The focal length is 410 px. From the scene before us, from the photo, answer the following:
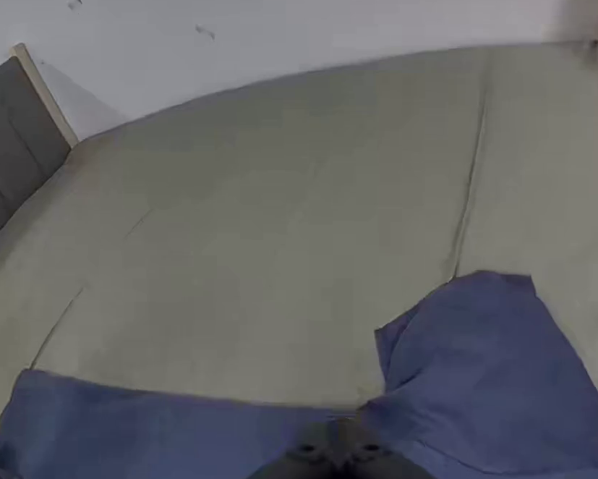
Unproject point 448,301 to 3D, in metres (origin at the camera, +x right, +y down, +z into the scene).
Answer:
(0.130, 0.053, 0.337)

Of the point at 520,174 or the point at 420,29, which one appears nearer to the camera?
the point at 520,174

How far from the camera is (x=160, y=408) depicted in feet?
1.178

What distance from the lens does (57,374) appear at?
43.9 cm

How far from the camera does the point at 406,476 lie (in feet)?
0.252

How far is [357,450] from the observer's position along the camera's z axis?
89mm

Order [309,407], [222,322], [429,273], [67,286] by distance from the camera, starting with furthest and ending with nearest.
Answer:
[67,286]
[222,322]
[429,273]
[309,407]

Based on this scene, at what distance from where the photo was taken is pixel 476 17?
76.8cm

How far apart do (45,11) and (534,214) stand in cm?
128.1

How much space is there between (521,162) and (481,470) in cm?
37.5

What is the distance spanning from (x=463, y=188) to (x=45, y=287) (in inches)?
25.36

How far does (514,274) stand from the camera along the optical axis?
341 mm

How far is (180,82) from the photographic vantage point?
1.032 meters

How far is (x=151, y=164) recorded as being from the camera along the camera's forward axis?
80.0cm

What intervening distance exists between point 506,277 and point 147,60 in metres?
1.030

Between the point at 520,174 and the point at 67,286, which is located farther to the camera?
the point at 67,286

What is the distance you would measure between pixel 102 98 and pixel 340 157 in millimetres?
890

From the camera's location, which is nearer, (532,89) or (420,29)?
(532,89)

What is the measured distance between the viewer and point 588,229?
13.77 inches

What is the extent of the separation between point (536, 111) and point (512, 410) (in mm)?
476

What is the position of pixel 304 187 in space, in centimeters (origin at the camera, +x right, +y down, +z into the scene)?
(0.7, -7.1, 55.6)

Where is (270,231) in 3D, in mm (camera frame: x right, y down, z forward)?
(-36, -9, 506)

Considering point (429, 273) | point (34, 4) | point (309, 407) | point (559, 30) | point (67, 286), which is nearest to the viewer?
point (309, 407)
